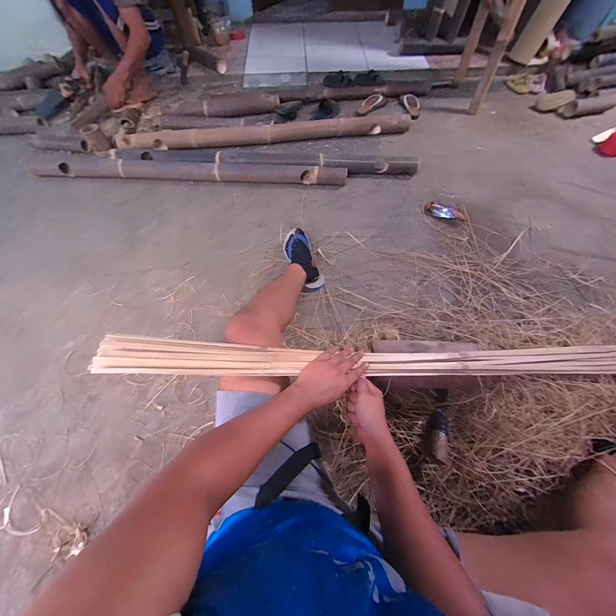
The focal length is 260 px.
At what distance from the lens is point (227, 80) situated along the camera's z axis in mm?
1602

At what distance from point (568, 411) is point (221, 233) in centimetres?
130.2

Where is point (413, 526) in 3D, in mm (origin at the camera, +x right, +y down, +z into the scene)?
(158, 328, 392)

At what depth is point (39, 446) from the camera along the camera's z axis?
2.375 feet

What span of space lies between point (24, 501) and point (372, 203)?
1513 millimetres

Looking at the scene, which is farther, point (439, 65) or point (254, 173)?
point (439, 65)

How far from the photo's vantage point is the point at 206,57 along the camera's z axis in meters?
1.524

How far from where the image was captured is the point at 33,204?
3.726 ft

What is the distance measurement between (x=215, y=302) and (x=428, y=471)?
2.811ft

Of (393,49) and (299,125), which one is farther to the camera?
(393,49)

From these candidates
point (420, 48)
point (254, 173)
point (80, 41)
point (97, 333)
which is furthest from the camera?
point (420, 48)

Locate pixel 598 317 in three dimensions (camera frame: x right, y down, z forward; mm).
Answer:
(1017, 33, 915)

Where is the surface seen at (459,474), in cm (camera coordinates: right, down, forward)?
(41.6, 45.8, 71.9)

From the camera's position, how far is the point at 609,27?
4.040 feet

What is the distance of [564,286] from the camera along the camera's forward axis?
1021mm

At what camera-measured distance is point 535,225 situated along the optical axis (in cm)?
114.2

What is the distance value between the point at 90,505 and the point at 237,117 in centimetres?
172.0

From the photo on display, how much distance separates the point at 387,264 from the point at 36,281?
1331mm

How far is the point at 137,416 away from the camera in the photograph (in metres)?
0.774

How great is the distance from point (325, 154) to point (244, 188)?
47.7 cm

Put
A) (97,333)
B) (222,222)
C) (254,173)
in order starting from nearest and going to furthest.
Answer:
(97,333) < (222,222) < (254,173)

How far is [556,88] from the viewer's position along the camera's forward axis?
137.2cm

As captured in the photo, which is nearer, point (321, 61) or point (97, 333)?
point (97, 333)
